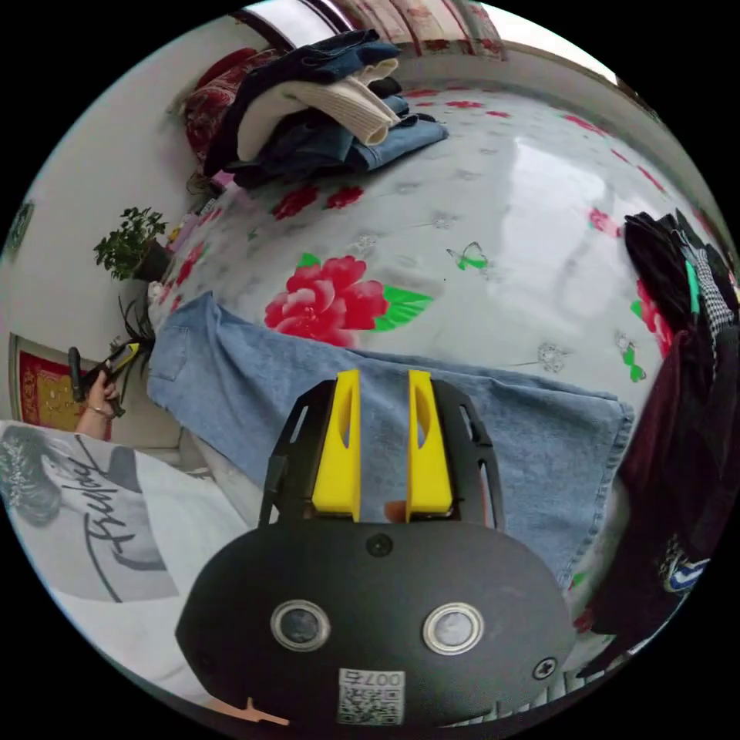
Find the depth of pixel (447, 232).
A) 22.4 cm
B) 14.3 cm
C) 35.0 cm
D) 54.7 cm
A
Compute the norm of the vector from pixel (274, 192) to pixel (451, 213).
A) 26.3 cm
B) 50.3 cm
B
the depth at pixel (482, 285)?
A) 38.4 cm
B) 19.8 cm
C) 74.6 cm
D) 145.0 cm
B
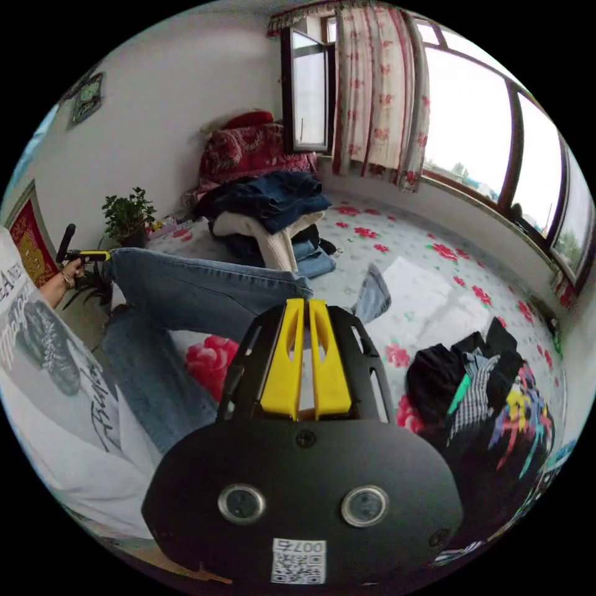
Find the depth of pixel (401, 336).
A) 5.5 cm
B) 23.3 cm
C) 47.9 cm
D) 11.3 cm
C
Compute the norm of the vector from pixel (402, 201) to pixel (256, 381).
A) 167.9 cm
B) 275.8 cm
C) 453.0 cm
A
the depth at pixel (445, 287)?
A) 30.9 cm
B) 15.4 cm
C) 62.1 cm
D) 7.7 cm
C
